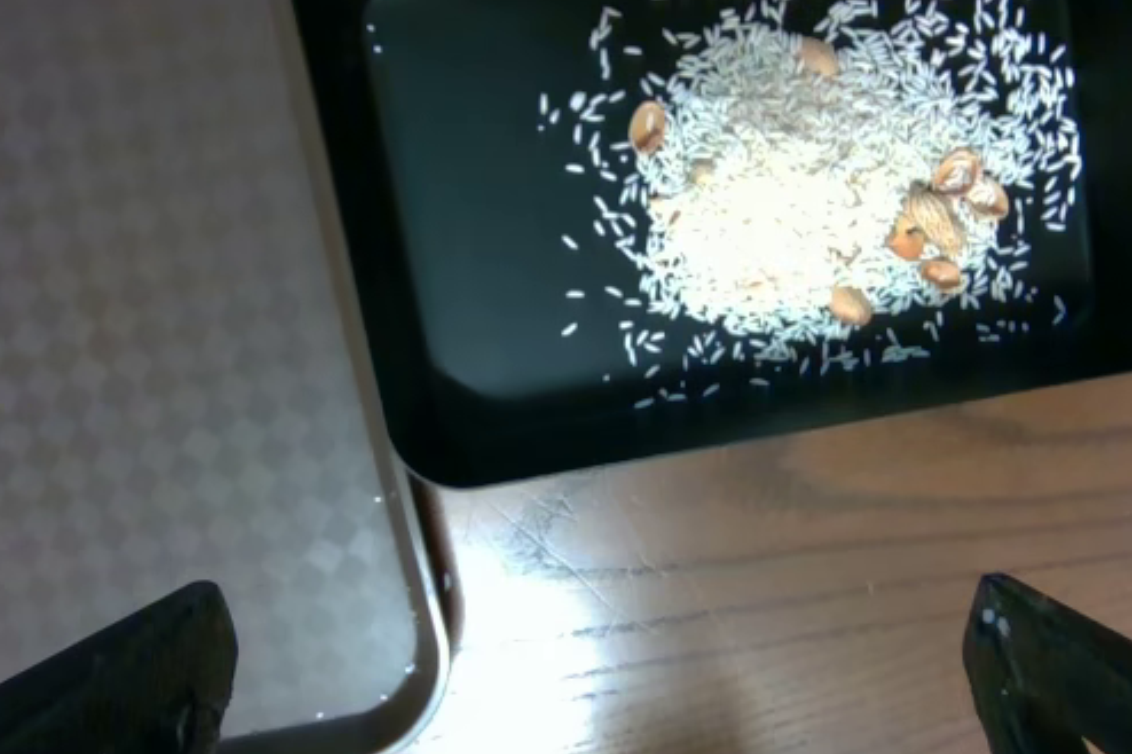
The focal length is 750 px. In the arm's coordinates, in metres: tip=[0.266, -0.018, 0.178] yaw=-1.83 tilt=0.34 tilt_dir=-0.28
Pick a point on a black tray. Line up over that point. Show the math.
Black tray: at (507, 411)
Where the gripper would land: (583, 420)
Error right in the picture ≈ -0.029 m
Error up in the picture ≈ 0.003 m
Picture right, in the arm's axes = (cos(yaw), sin(yaw)) = (cos(-1.83), sin(-1.83)) = (-0.256, -0.967)
Picture up, in the arm's axes = (-sin(yaw), cos(yaw)) = (0.967, -0.256)
Move = error right × picture right + error up × picture up = -0.029 × (-0.256, -0.967) + 0.003 × (0.967, -0.256) = (0.010, 0.027) m
Target = tip + move = (0.266, -0.018) + (0.010, 0.027) = (0.276, 0.009) m
Distance to move = √(0.010² + 0.027²) = 0.029 m
Lined up already (within 0.02 m)? 0.029 ≥ 0.02, so no
